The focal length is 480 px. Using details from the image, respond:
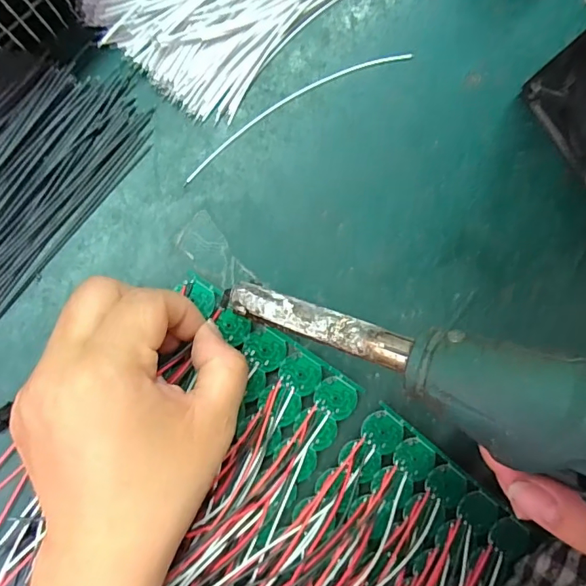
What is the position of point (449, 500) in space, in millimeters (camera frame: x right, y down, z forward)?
(80, 106, 245)

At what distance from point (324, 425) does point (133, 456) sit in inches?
4.05

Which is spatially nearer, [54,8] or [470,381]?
[470,381]

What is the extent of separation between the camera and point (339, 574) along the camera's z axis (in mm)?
232

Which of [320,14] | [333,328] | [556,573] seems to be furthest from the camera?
[320,14]

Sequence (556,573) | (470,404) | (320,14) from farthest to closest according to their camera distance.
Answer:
(320,14) → (556,573) → (470,404)

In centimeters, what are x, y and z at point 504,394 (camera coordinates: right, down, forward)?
(6.3, 3.0, 14.2)

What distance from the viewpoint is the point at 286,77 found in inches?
9.92

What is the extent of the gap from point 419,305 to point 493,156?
0.308 feet

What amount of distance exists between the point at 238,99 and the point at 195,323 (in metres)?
0.12

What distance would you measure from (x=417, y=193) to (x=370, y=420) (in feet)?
0.41

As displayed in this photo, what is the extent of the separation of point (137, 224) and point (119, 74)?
7.6 centimetres

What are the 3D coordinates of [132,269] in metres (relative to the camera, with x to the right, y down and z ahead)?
(-0.081, -0.012, 0.242)

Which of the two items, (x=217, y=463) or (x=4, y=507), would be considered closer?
(x=217, y=463)

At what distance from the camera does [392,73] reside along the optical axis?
260 millimetres

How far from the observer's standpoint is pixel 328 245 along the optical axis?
254 mm

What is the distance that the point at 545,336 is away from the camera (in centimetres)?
27.0

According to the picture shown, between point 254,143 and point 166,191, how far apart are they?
5.2cm

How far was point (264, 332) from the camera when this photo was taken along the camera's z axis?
23.9 centimetres

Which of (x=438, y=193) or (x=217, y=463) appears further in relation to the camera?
(x=438, y=193)

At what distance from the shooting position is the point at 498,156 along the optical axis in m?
0.27

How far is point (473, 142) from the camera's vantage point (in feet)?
0.87

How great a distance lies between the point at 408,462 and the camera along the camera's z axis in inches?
9.56
